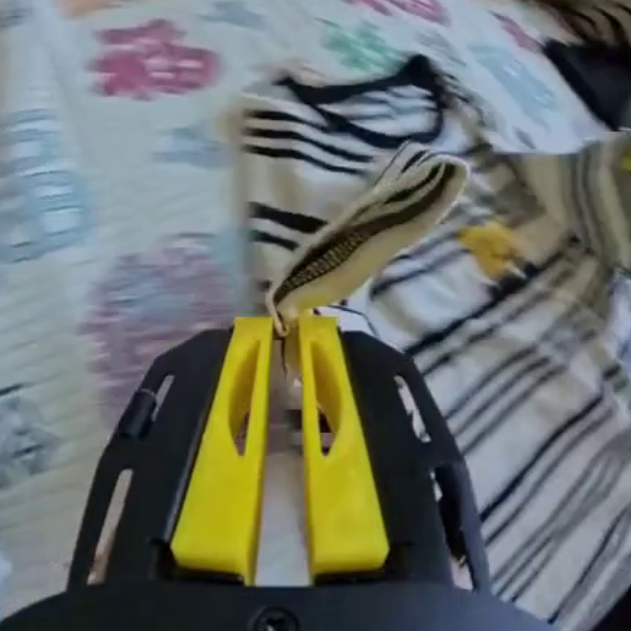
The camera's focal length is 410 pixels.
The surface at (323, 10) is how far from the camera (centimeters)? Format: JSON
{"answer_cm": 36.6}
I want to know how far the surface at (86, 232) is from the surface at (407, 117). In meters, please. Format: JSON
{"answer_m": 0.282}
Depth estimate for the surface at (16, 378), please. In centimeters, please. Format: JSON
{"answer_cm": 19.0}
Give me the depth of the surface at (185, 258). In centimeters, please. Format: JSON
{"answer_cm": 24.3}
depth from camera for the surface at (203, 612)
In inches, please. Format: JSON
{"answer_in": 1.8}
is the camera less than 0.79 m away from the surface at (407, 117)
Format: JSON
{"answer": true}
